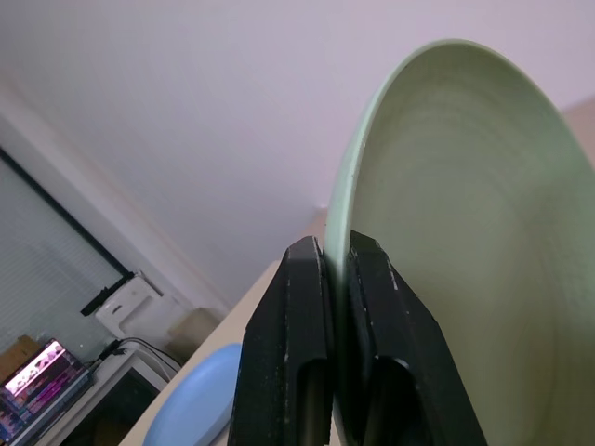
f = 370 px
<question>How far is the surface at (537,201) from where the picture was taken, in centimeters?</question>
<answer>17.5cm from the camera.</answer>
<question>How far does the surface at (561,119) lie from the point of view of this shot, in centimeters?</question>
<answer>Roughly 17.1cm.</answer>
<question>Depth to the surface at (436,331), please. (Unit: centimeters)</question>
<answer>Around 6.4cm.</answer>
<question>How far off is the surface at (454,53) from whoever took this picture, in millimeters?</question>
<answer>Looks like 133mm.</answer>
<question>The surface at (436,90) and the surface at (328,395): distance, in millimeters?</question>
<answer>approx 121mm</answer>
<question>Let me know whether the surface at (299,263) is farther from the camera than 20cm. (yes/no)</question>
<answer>no</answer>
